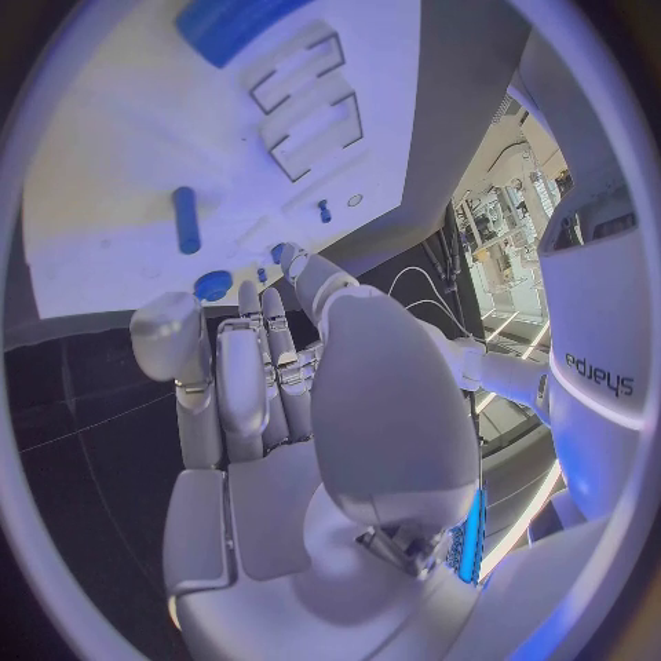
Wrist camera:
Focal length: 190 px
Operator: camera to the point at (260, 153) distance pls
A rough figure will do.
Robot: 12 cm
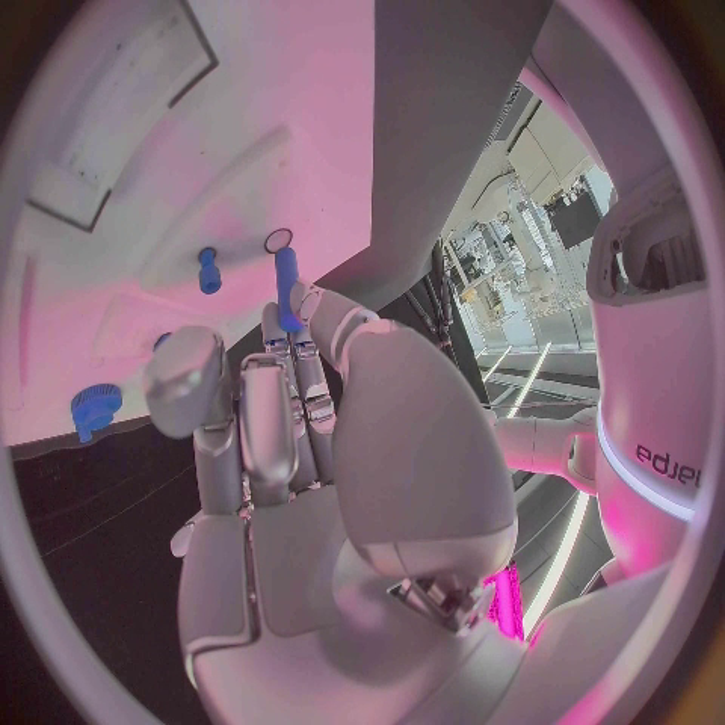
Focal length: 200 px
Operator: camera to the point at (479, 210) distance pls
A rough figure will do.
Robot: 199 cm
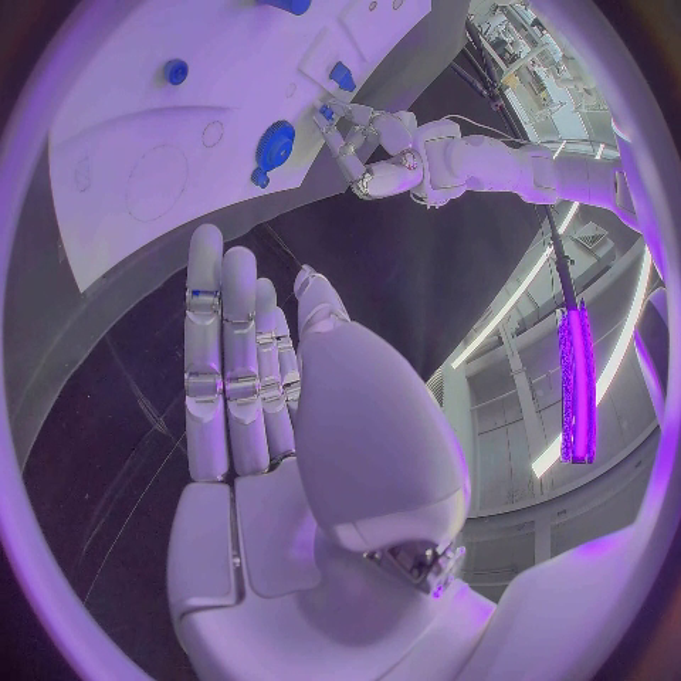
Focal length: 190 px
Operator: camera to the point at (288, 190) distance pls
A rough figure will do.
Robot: 35 cm
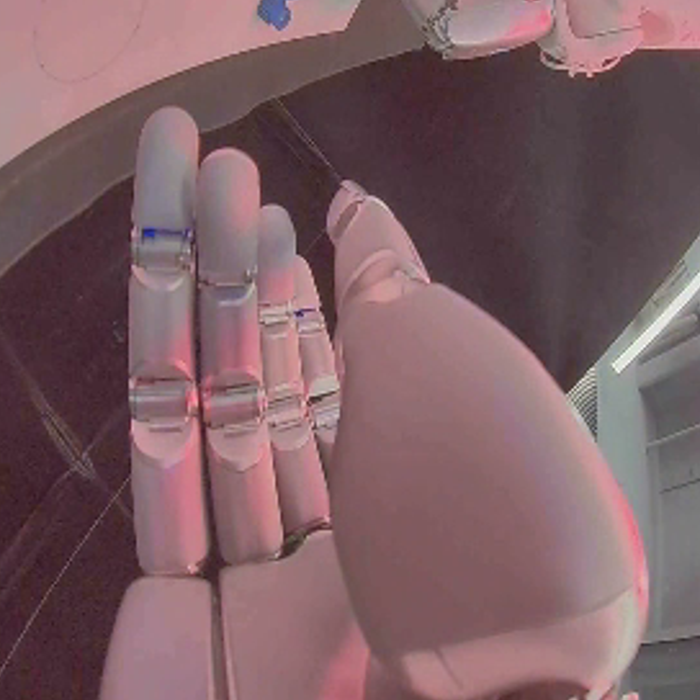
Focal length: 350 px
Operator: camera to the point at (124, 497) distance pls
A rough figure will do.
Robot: 61 cm
